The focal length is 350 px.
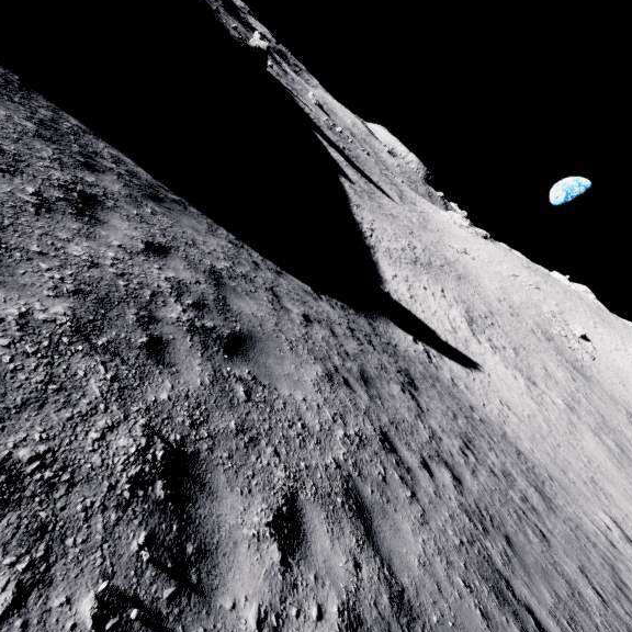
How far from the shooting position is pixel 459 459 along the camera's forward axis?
8.24m

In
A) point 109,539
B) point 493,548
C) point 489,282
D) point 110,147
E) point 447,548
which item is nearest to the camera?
point 109,539

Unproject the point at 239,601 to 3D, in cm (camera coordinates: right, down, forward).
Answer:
(-46, 174, 224)

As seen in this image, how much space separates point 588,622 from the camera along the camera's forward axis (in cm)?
571

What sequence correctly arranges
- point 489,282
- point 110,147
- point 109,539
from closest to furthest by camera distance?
point 109,539 → point 110,147 → point 489,282

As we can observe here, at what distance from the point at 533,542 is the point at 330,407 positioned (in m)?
5.44

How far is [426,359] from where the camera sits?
18.0 metres

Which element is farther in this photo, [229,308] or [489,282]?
[489,282]

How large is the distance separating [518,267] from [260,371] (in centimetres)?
7267

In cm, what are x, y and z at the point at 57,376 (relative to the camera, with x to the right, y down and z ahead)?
(-176, 41, 249)

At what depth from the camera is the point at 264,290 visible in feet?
26.0

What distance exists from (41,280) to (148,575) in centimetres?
245

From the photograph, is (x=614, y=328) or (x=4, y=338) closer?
(x=4, y=338)

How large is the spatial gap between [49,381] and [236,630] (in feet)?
6.30

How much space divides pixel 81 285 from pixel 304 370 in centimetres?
341

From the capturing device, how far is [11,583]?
63.0 inches

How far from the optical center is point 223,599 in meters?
2.19

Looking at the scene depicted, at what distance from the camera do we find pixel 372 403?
7.08 m

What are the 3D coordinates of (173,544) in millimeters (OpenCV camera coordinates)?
(-854, 1380, 2220)

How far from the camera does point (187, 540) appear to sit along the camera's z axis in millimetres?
2299

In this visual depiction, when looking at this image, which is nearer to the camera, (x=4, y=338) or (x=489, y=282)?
(x=4, y=338)

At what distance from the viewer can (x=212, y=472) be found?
2.86 m

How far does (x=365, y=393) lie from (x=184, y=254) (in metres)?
4.39
